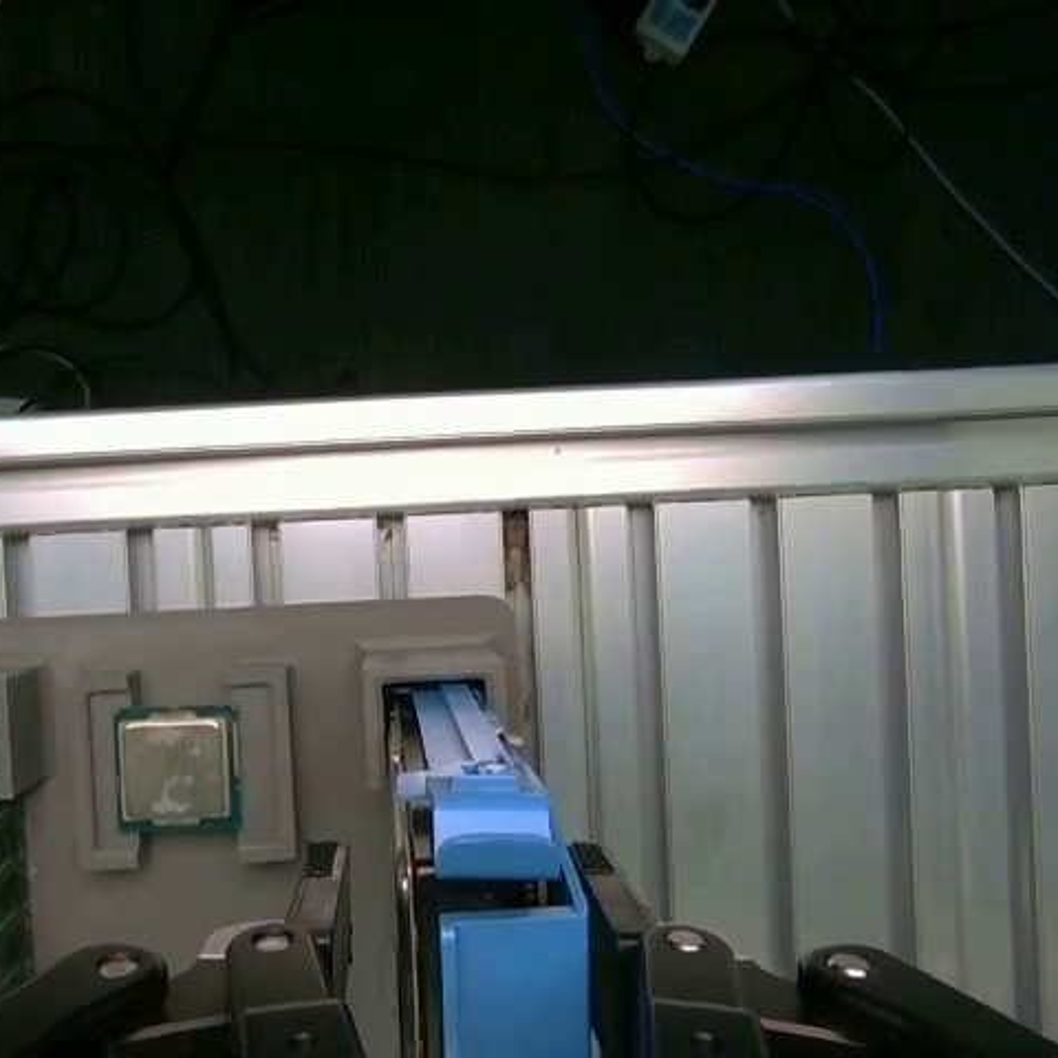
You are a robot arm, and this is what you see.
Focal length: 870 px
the processor chip at column 179, row 783 - width (centimetres): 3.4
